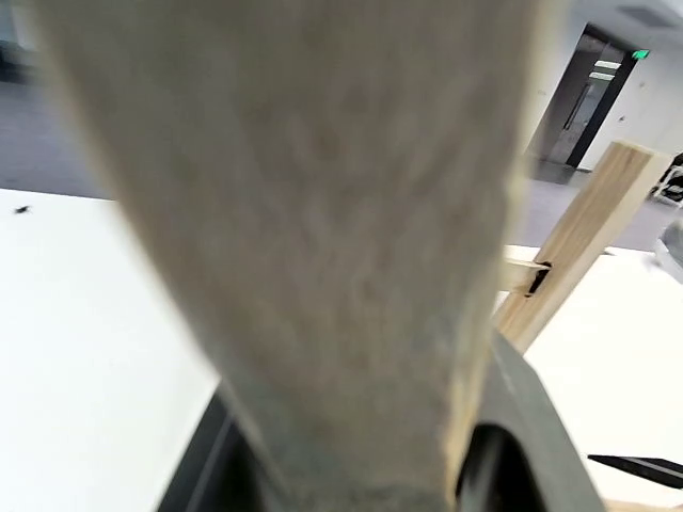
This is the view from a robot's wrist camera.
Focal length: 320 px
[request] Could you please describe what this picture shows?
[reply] A large, blurry piece with a wood-like look fills the middle of a close-up view over a white surface, with a wooden post to the right and a room with a doorway behind.
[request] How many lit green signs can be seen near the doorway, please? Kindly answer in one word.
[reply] One
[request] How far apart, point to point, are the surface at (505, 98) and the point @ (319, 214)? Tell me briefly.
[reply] That's roughly 2.7 cm.
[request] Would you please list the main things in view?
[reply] Blurry wood-like piece, wooden post, white surface, dark-framed doorway, green sign
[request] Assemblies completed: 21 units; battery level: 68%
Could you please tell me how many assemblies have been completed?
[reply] 21 units have been completed.
